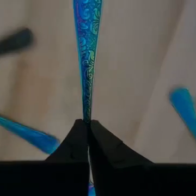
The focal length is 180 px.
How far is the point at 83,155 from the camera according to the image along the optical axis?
63 millimetres

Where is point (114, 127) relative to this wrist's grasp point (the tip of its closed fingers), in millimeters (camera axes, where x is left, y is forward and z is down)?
(-21, 81, 11)

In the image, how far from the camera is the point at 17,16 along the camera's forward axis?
157 millimetres

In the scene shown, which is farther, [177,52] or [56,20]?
[177,52]

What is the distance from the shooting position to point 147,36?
178 millimetres

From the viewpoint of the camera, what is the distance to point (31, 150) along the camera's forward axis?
7.17 inches

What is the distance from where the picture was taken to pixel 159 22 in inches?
6.96

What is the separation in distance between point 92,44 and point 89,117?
0.041m

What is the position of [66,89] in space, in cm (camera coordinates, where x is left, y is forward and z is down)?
(3.2, 17.6, -0.8)

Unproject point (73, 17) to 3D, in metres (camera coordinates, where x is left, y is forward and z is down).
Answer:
(0.023, 0.164, -0.076)

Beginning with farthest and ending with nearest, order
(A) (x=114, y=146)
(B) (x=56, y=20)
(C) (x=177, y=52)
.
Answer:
(C) (x=177, y=52), (B) (x=56, y=20), (A) (x=114, y=146)

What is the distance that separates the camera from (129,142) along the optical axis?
0.643 ft

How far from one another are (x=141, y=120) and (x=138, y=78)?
45 millimetres

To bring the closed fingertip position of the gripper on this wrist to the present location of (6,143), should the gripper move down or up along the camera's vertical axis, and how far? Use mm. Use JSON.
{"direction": "down", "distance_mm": 29}

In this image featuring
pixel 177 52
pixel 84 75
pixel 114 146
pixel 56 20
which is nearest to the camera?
pixel 114 146

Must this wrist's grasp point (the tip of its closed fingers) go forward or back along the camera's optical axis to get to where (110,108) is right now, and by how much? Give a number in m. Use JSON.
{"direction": "forward", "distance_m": 0.076}

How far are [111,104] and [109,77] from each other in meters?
0.027

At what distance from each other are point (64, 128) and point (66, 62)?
6.8cm

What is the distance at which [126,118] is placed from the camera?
0.625 feet

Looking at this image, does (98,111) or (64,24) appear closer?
(64,24)

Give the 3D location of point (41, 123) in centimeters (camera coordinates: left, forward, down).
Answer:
(5.9, 17.9, 2.7)

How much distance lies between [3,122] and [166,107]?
0.171 metres

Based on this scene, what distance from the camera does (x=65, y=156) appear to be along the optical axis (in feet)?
0.201

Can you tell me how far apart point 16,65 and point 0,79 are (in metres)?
0.022

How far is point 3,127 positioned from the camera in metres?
0.173

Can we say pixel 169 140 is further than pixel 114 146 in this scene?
Yes

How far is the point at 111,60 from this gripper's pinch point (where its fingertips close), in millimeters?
90
